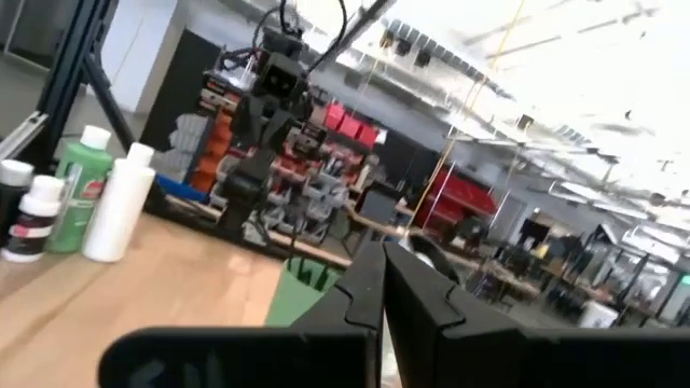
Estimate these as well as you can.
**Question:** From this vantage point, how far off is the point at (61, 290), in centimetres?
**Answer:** 38.4 cm, roughly.

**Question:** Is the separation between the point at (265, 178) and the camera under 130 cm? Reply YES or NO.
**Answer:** YES

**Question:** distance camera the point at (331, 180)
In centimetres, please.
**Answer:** The depth is 230.6 cm.

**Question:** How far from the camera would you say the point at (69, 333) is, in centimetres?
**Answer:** 33.6 cm.

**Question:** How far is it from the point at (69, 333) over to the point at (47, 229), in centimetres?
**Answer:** I'd say 13.8 cm.

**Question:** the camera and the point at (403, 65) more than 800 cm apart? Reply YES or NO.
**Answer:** NO

